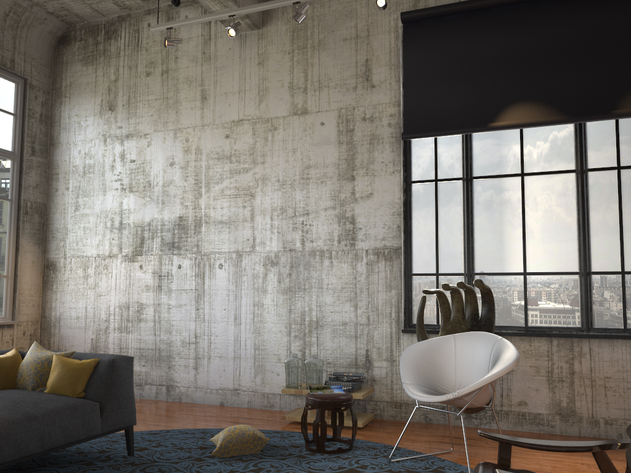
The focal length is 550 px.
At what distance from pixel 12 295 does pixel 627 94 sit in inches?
304

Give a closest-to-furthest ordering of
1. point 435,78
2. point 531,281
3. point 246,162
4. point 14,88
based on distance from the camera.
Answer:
1. point 531,281
2. point 435,78
3. point 246,162
4. point 14,88

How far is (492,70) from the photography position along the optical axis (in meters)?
5.78

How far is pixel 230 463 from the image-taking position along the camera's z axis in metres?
4.28

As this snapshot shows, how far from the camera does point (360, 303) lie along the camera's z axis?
6.11m

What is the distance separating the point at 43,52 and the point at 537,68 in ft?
22.0

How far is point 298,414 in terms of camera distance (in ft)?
18.9

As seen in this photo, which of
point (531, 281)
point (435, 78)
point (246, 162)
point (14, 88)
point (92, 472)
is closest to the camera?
point (92, 472)

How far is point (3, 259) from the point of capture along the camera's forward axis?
23.9ft

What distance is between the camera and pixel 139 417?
594 centimetres

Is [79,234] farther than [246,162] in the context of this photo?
Yes

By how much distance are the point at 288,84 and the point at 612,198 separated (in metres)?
3.81

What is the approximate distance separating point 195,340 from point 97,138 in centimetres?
323

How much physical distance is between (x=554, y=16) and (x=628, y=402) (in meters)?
3.88

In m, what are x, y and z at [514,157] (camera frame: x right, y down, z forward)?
(2.10, -1.02, 5.75)

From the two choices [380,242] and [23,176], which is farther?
[23,176]

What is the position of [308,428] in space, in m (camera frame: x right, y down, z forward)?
(-0.07, 1.75, 5.48)

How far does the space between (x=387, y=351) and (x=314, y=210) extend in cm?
182

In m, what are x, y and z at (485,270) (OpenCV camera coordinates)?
(1.79, 0.17, 5.77)

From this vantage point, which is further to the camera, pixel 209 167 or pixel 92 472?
pixel 209 167

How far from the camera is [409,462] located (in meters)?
4.33

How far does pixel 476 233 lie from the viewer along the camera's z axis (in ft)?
19.1

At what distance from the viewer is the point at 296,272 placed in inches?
253
